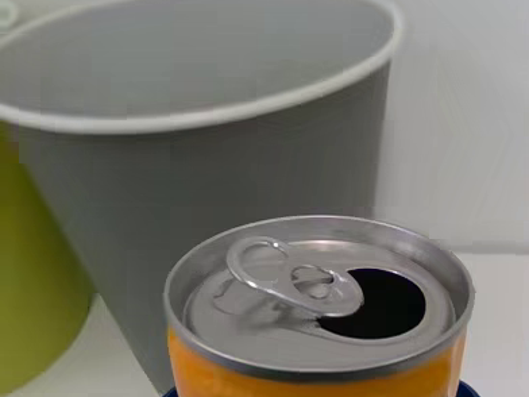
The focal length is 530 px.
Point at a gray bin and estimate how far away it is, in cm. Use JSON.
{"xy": [200, 168], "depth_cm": 19.9}
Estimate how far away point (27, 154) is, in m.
0.22
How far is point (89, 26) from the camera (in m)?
0.32
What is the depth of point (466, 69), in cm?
37.0
